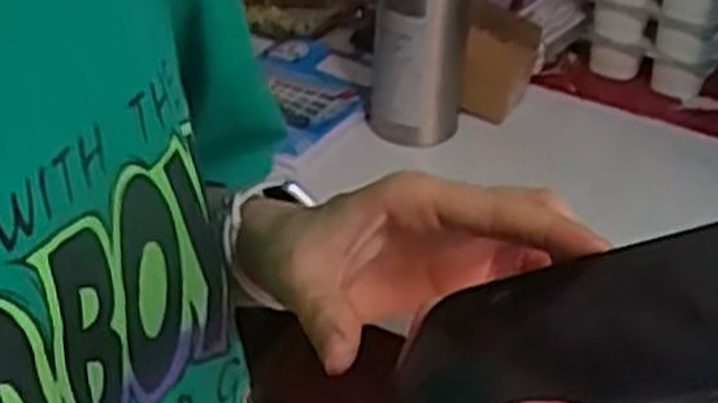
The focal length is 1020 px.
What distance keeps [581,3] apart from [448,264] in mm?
731

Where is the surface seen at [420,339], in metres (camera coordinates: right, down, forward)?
(0.022, 0.050, 0.371)

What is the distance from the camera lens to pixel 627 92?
1.054 metres

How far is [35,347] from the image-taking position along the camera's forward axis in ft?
1.079

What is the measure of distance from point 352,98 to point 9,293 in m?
0.665

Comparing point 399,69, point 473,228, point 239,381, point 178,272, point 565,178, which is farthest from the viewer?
point 565,178

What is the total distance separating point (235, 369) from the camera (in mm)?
443

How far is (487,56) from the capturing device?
0.954 metres

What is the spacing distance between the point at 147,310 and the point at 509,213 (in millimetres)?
137

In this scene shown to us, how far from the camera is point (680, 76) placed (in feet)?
3.431

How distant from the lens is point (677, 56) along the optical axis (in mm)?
1035

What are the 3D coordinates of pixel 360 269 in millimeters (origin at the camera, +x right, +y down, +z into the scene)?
(1, 25, 377)

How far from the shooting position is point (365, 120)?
0.948 m

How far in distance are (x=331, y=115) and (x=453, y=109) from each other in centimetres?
11.6

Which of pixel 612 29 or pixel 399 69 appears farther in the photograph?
pixel 612 29

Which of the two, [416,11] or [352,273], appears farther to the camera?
[416,11]

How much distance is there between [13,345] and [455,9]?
64.2 cm

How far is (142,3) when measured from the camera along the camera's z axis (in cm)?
45.9

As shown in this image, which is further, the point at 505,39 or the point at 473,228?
the point at 505,39

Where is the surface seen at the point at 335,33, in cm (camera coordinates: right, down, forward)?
(-2.5, -18.1, 110.1)

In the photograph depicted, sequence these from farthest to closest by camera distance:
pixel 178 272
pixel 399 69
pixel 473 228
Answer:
pixel 399 69 → pixel 178 272 → pixel 473 228

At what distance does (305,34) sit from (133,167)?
0.748 meters

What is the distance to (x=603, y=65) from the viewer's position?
106.6 centimetres
